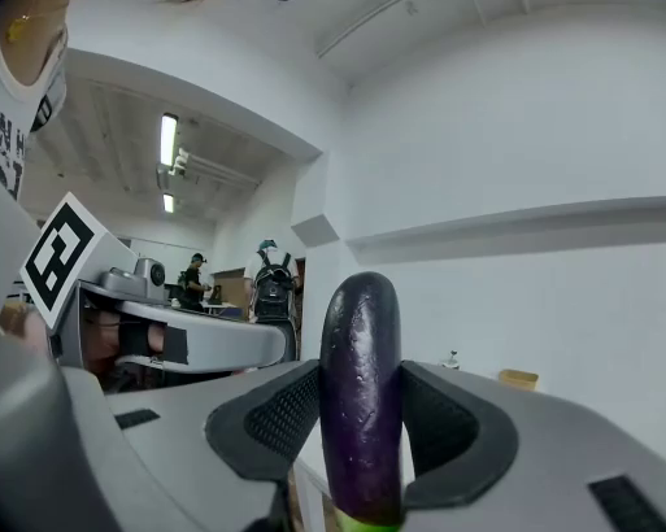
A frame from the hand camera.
<question>Tell me how far into the scene pixel (427, 100) sits, measured from the camera. No need to be exact. Tell me briefly.</question>
<answer>The depth is 3 ft.</answer>
<question>Give me the range from the camera to pixel (426, 330). No need to be exact. Tell me briefly.</question>
<answer>About 3 ft.</answer>
<question>The eggplant at (361, 388) closer than pixel (304, 169)? Return a boolean.</question>
<answer>true</answer>
